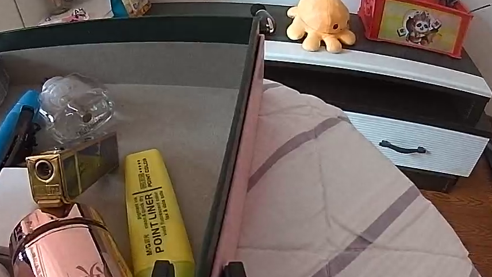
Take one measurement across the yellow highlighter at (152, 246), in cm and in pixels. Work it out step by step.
Physical size ≈ 2.6 cm
Opposite edges: (131, 251), (188, 239)
Size in the image = √((188 − 131)² + (251 − 239)²) = 58 px
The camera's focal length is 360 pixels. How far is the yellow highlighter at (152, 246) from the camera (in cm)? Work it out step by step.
Distance = focal length × physical size / size in the image = 360 × 2.6 / 58 = 16.1 cm
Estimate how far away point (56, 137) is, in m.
0.212
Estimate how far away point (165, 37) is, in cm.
22.3
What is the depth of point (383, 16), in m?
0.827
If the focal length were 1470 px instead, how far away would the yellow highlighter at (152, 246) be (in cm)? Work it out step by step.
Distance = focal length × physical size / size in the image = 1470 × 2.6 / 58 = 65.9 cm
